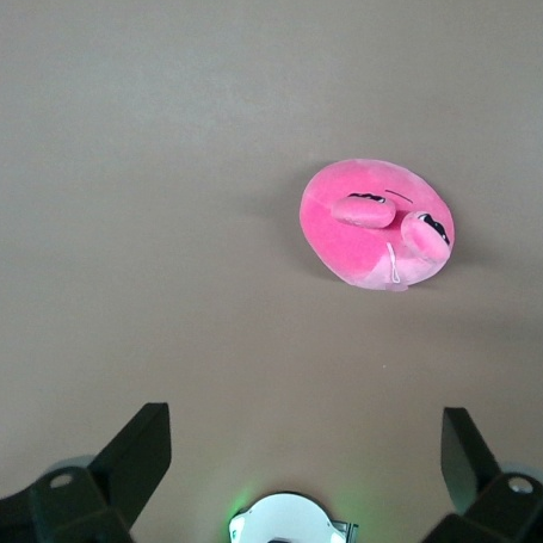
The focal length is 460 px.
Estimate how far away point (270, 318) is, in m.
0.659
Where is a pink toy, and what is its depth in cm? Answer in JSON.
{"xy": [377, 226], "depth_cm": 44.8}
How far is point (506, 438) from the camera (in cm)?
66.8
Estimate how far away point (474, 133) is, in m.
0.588
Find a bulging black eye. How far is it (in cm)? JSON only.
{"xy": [425, 217], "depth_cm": 46.0}
